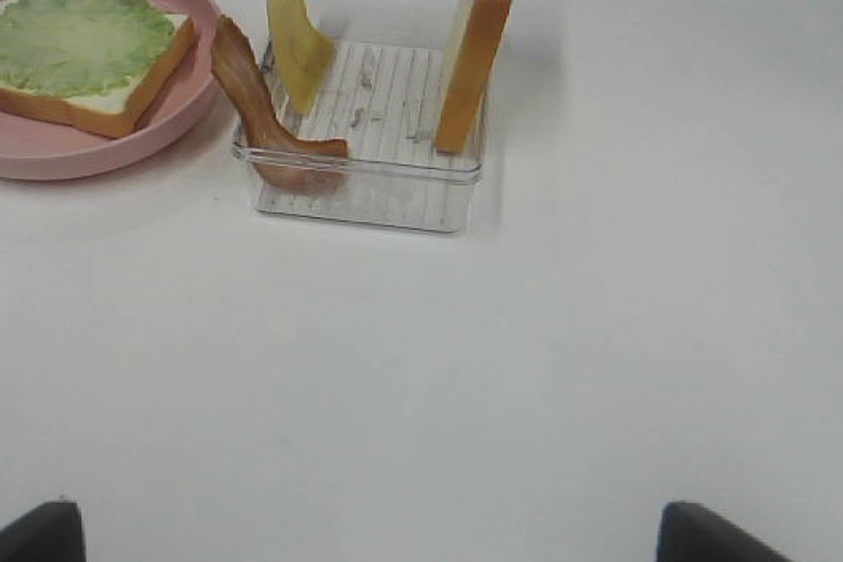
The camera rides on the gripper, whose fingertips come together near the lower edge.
what's the side-to-side gap from the fingers to the yellow cheese slice at x=302, y=51
Answer in inches. Number only. Positive means right.
=> -1.3
How far is the white bread slice at x=110, y=115 from the end effector fingertips (inches)? Number only.
=> 15.9
How far is the yellow cheese slice at x=302, y=51 in front of your fingers, counting only the gripper's forward direction (inches)? Number only.
=> 16.8
What vertical jog, in the tool frame, puts the fingertips in line with the yellow cheese slice at x=302, y=51 (inches)? Number only. Count up as positive.
=> 2.7
